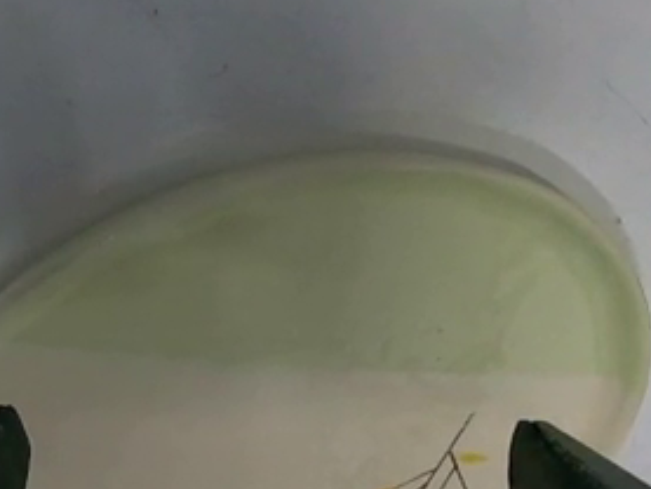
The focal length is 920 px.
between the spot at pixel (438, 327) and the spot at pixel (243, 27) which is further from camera spot at pixel (438, 327)
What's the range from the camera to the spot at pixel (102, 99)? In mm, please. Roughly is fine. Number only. 176
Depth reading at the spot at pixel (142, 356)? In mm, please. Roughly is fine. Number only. 212
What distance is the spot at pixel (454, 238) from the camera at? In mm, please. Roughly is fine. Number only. 219
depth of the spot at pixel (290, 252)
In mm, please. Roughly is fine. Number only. 206
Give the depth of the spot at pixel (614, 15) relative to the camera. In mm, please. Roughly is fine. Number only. 203
